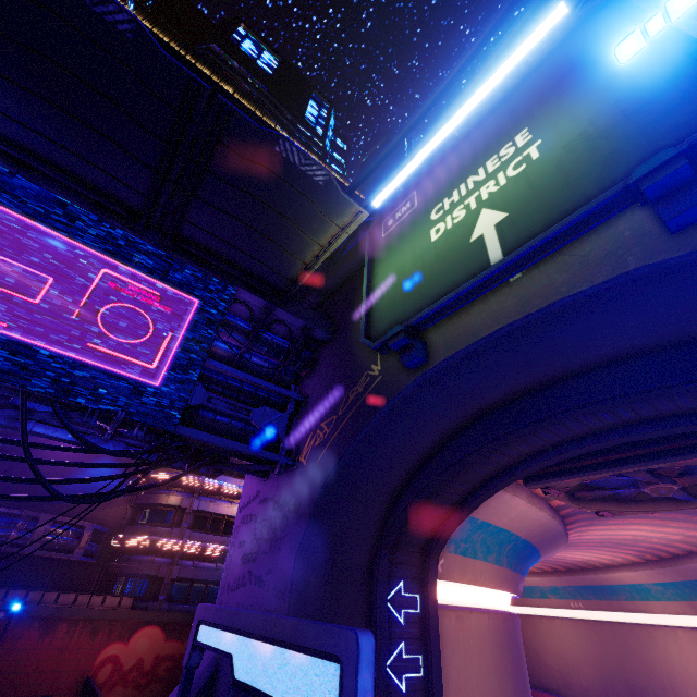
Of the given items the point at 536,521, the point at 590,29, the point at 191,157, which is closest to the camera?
the point at 590,29

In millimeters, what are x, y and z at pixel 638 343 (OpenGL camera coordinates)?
(5540, 94, -6652)

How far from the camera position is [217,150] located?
8.02m

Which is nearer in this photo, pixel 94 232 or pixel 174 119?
pixel 174 119

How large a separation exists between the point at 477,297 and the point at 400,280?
2620mm

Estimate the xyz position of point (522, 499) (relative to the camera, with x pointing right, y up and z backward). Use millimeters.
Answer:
(6168, -5356, -12375)

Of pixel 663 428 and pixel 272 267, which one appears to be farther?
pixel 272 267

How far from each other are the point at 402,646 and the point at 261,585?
13.9ft

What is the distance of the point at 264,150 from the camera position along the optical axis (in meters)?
7.91

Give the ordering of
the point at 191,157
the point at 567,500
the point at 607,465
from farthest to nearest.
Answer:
the point at 191,157 > the point at 567,500 > the point at 607,465

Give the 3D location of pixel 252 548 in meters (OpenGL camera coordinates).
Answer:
(-3.00, -6.22, -10.84)

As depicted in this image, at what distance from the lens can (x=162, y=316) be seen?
9.19m

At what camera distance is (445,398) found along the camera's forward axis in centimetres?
863

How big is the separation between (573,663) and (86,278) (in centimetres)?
5112

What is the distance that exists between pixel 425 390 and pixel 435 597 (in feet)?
23.4

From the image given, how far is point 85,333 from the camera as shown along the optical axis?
8188 millimetres

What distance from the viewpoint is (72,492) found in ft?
102

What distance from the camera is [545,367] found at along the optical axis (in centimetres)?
765

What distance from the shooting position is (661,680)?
27.4 metres

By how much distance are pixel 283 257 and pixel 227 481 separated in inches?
1057

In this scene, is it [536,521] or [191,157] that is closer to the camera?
[536,521]

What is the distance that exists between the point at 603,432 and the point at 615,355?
2760 millimetres

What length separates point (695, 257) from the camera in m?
4.74
